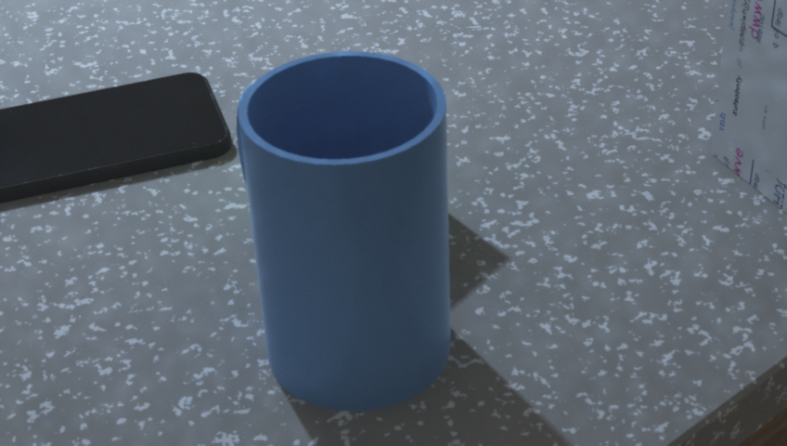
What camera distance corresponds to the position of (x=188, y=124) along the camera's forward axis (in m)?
0.686

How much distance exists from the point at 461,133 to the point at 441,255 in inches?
6.74

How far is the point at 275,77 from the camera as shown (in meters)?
0.522

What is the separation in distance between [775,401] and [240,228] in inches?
9.26

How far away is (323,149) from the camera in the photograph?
0.552 m

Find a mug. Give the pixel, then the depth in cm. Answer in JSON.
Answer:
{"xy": [350, 226], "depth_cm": 49.0}

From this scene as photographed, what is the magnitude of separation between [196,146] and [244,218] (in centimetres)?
5.3

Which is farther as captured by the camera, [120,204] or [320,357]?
[120,204]

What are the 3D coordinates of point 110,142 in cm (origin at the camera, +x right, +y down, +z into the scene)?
(-13.1, -3.7, 67.7)

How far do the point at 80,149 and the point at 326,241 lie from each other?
220 millimetres

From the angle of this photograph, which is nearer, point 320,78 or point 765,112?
point 320,78

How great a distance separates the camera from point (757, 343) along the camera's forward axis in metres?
0.564

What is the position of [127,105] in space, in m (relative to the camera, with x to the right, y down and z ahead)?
(-0.128, -0.056, 0.702)

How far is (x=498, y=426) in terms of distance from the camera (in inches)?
21.02

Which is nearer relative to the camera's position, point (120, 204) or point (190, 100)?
point (120, 204)

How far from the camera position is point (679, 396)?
1.780 feet

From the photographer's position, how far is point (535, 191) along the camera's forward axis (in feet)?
2.125

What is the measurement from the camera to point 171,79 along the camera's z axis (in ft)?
2.360
